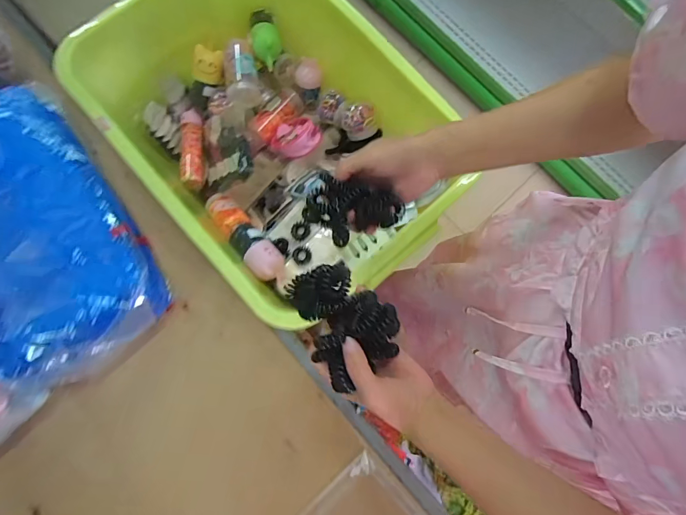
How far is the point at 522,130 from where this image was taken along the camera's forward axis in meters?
0.350

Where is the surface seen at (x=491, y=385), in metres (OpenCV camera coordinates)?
(0.196, 0.169, 0.497)

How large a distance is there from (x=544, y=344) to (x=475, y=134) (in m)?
0.202

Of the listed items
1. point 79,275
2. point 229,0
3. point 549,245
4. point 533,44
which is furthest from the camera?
point 533,44

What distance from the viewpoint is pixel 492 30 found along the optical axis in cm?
129.1

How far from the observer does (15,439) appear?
1.523ft

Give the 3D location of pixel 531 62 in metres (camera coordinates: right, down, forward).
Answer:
(0.627, -0.649, 1.253)

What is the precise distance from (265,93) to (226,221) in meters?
0.273

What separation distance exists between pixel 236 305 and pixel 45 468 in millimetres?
300

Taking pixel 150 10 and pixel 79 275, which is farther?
pixel 150 10

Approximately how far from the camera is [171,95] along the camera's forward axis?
27.86 inches

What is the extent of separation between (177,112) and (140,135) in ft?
0.296

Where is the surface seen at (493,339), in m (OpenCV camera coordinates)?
(0.189, 0.103, 0.473)

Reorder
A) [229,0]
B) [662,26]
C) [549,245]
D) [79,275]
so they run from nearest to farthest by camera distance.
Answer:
[662,26] < [549,245] < [79,275] < [229,0]

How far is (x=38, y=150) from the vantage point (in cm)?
48.3

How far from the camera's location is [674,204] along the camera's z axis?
17.4 centimetres

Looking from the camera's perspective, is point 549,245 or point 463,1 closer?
point 549,245

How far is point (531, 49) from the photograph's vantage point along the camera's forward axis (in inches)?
49.56

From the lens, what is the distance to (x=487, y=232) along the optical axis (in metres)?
0.510

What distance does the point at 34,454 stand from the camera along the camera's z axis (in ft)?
1.532

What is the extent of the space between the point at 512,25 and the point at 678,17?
1.306 meters

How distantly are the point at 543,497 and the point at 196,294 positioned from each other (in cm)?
43.5
